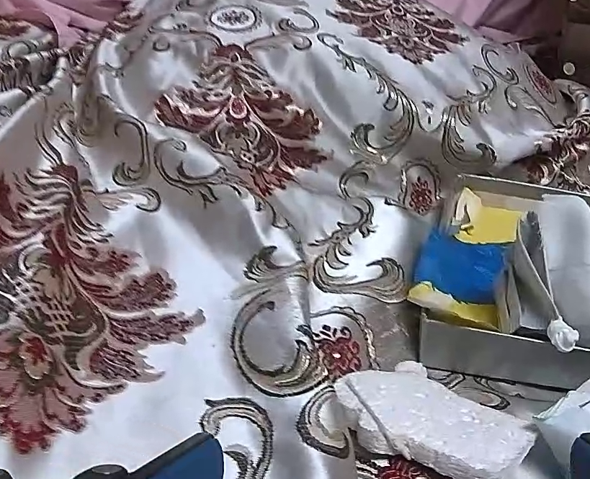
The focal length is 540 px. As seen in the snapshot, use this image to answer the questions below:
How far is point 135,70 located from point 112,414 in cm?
39.0

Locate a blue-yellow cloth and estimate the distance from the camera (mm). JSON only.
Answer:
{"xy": [459, 270], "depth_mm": 363}

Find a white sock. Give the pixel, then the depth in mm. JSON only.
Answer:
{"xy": [582, 274], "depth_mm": 281}

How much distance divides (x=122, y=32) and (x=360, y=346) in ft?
1.626

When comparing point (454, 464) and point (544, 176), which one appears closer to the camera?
point (454, 464)

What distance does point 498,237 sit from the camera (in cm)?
46.3

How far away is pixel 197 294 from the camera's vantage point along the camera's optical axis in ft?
0.977

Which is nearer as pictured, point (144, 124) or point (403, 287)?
point (403, 287)

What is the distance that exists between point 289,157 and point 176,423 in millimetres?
333

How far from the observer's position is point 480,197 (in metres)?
0.506

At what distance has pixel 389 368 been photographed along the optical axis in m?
0.300

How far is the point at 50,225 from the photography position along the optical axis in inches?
10.54

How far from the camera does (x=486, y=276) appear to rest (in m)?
0.370

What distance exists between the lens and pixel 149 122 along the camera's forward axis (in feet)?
1.389

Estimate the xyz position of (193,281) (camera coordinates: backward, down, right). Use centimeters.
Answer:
(-30.9, 2.3, -5.9)

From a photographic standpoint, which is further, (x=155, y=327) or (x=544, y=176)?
(x=544, y=176)

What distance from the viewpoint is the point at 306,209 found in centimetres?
44.6

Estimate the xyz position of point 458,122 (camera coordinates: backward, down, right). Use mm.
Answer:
(-519, -121, 161)

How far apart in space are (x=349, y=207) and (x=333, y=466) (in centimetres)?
30.3
